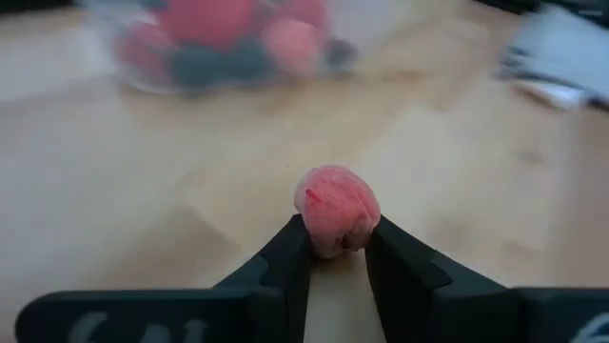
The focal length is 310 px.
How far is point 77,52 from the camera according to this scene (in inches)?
6.93

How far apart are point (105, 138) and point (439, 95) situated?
19.5cm

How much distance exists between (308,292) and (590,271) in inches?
4.62

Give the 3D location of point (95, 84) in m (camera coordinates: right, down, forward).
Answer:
(-0.110, -0.047, 0.158)

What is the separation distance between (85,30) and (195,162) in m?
0.144

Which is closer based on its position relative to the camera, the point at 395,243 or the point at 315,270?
the point at 395,243

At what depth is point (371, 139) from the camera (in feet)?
0.527

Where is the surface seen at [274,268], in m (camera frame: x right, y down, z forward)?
(-0.007, 0.020, 0.067)

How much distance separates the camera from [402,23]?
29.9 cm

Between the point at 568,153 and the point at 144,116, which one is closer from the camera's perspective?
the point at 144,116

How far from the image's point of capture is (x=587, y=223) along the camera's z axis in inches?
5.56

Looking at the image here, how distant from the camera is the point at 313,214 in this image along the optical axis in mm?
83

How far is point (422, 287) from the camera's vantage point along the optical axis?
62mm

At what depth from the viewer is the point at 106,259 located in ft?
0.316

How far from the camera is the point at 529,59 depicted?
0.844ft

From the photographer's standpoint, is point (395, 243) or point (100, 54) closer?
point (395, 243)

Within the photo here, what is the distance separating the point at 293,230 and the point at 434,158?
0.325 feet
